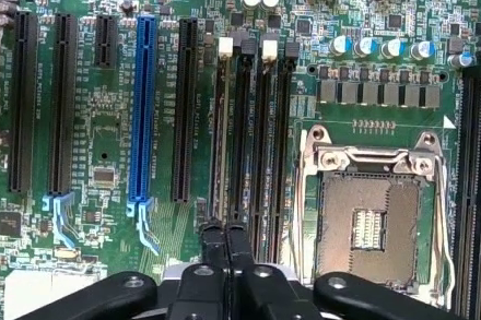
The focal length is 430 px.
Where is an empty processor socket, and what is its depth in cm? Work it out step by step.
Pixel: (370, 222)
Edges: (321, 225), (417, 231)
Size in pixels = √((417 − 321)² + (231 − 225)²) = 96 px
Physical size ≈ 4.9 cm
Depth = focal length × physical size / size in pixels = 430 × 4.9 / 96 = 21.9 cm
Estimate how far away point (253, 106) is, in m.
0.215
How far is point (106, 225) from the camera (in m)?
0.219
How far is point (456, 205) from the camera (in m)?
0.215
